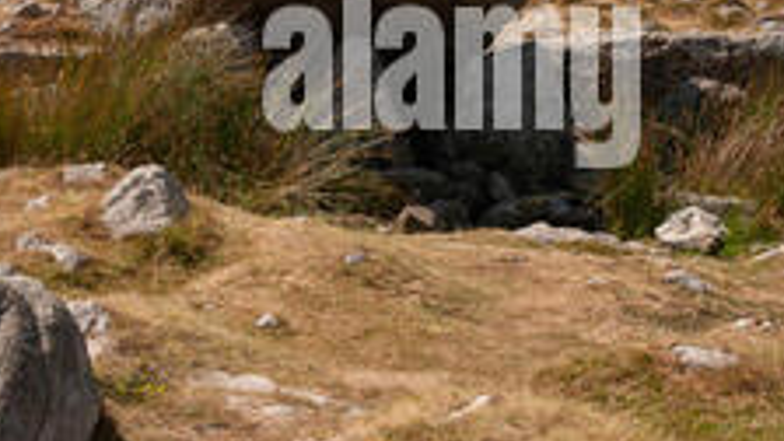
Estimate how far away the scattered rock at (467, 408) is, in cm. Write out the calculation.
Opposite edges: (448, 422), (491, 395)
True size: about 12.6 cm
Size in pixels = sqrt((491 - 448)^2 + (422 - 395)^2) = 51 px
Focal length: about 1520 px
Depth = focal length * true size / size in pixels = 1520 * 12.6 / 51 = 375.5 cm
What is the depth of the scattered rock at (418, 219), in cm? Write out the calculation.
Opposite edges: (393, 223), (440, 220)
True size: about 20.3 cm
Size in pixels = sqrt((440 - 393)^2 + (223 - 220)^2) = 47 px
Depth = focal length * true size / size in pixels = 1520 * 20.3 / 47 = 656.5 cm
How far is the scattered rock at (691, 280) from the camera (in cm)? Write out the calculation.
Opposite edges: (663, 273), (714, 290)
True size: about 19.2 cm
Size in pixels = sqrt((714 - 663)^2 + (290 - 273)^2) = 54 px
Depth = focal length * true size / size in pixels = 1520 * 19.2 / 54 = 540.4 cm
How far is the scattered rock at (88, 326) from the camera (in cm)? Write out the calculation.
Opposite edges: (74, 300), (100, 358)
True size: about 17.7 cm
Size in pixels = sqrt((100 - 74)^2 + (358 - 300)^2) = 64 px
Depth = focal length * true size / size in pixels = 1520 * 17.7 / 64 = 420.4 cm
